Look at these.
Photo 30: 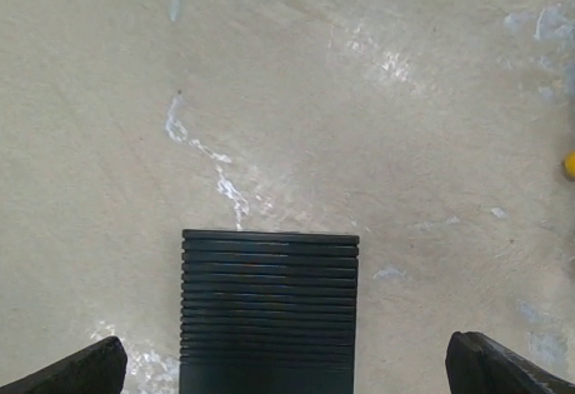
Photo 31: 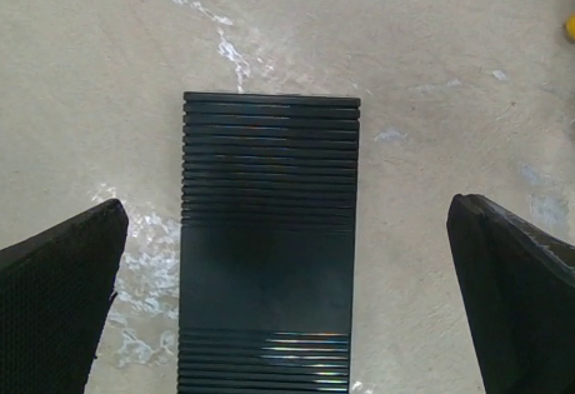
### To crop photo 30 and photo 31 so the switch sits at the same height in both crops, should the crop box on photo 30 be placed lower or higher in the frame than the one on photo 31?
lower

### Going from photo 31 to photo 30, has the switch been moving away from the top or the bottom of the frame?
the top

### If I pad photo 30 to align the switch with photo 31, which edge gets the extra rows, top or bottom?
bottom

